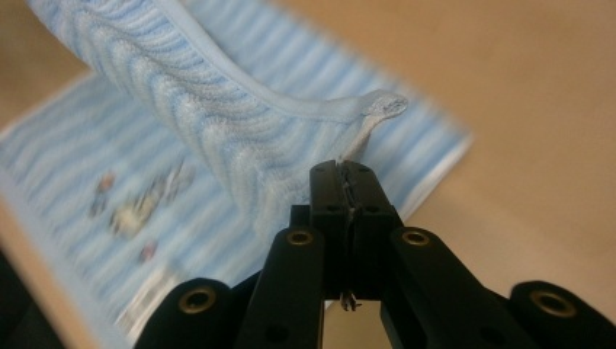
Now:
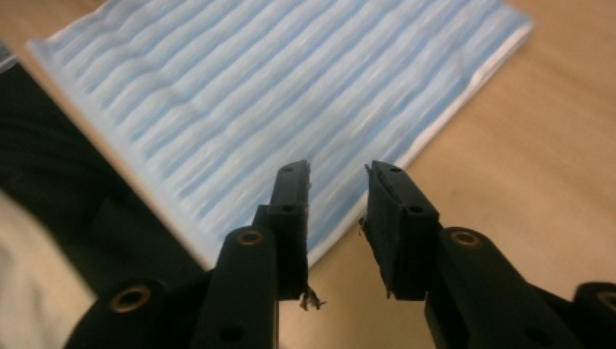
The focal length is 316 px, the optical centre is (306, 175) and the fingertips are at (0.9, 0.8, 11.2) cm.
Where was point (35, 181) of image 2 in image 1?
out of view
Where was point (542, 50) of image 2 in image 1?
[475, 172]
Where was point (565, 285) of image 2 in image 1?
out of view
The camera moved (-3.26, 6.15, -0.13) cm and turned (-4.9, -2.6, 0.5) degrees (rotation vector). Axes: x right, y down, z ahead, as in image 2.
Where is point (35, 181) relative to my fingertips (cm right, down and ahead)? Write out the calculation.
Match in image 1: out of view, so can't triangulate
Depth ≈ 21.5 cm
Right of the camera ≈ -18.6 cm
Down from the camera ≈ 0.4 cm
Offset = (right, down, depth) - fingertips = (-18.6, 0.4, 21.5) - (0.9, 0.8, 11.2) = (-19.5, -0.4, 10.3) cm
Would closing now pinch that exact spot? no
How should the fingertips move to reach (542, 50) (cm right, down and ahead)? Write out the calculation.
Match in image 1: (475, 172)
Lens distortion: small
Without the rotation = (475, 172) rotated by (4.9, 2.6, -0.5) degrees = (495, 143)
Shift in y = 143 - 50 = 93 px
Pixels from centre = 143 - 175 = -32 px
Depth = (focal length × move down - pixels from centre × move ahead) / shift = (316 × 6.15 - (-32) × (-0.13)) / 93 = (1943.4 - 4.16) / 93 = 1939.24 / 93 = 20.9 cm
Right of the camera ≈ 15.8 cm
Down from the camera ≈ -8.4 cm
Offset = (right, down, depth) - fingertips = (15.8, -8.4, 20.9) - (0.9, 0.8, 11.2) = (14.9, -9.2, 9.7) cm
Would closing now pinch that exact spot? no
